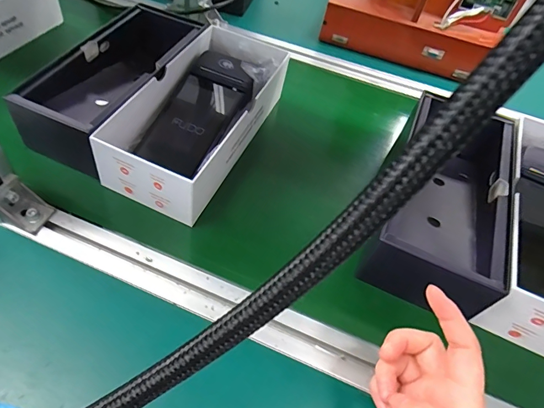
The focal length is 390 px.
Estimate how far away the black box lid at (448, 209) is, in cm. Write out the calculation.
Edge pixels: (441, 96), (389, 293)
Actual size ≈ 22.2 cm
Size in pixels = √((441 − 389)² + (293 − 96)²) = 204 px
Distance from the camera = focal length × actual size ÷ size in pixels = 390 × 22.2 ÷ 204 = 42.4 cm
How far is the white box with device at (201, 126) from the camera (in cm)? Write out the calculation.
Edge pixels: (242, 35), (129, 199)
Actual size ≈ 23.8 cm
Size in pixels = √((242 − 129)² + (199 − 35)²) = 199 px
Distance from the camera = focal length × actual size ÷ size in pixels = 390 × 23.8 ÷ 199 = 46.6 cm
